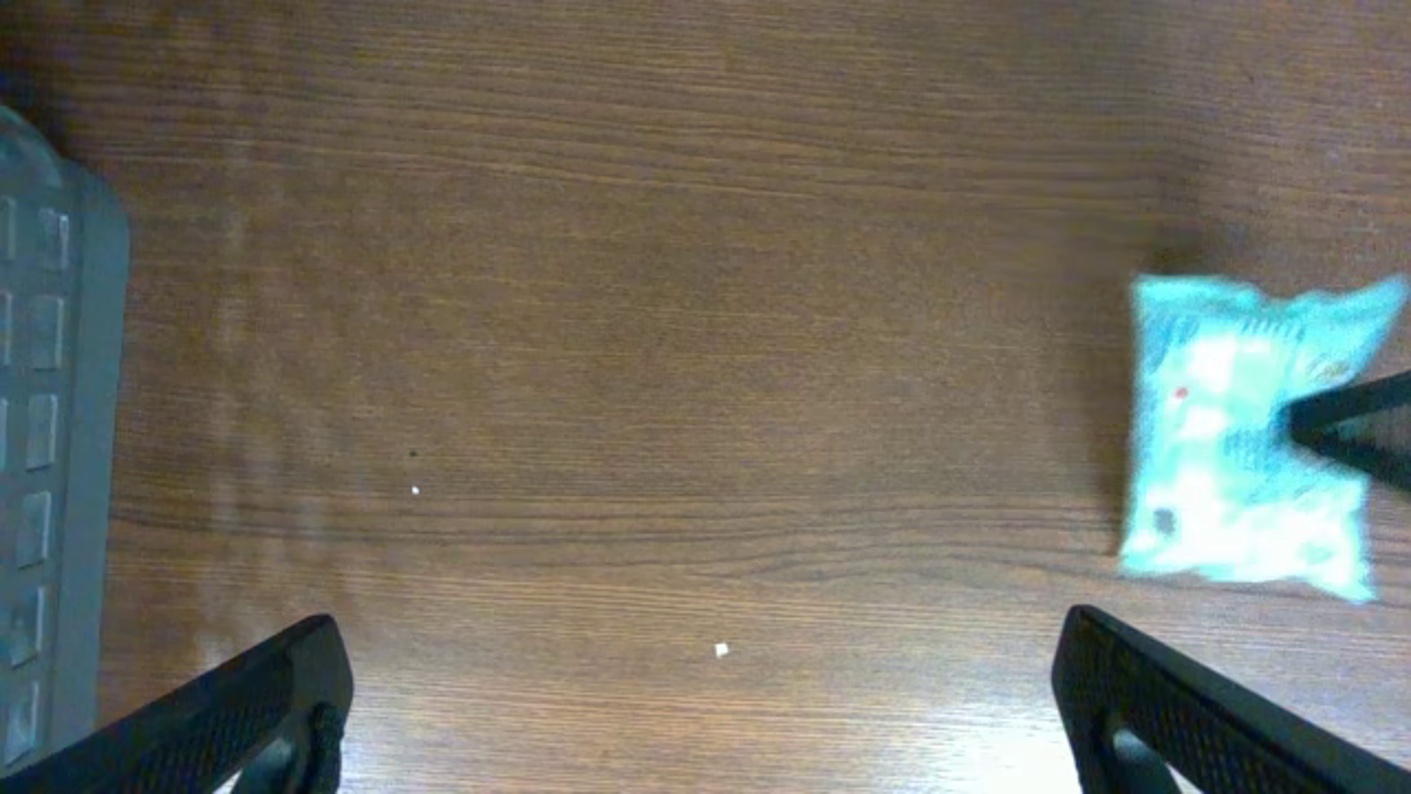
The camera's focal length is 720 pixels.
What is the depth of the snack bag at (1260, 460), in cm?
32.7
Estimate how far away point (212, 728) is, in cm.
7.0
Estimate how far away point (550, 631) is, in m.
0.319
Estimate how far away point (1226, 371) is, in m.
0.298
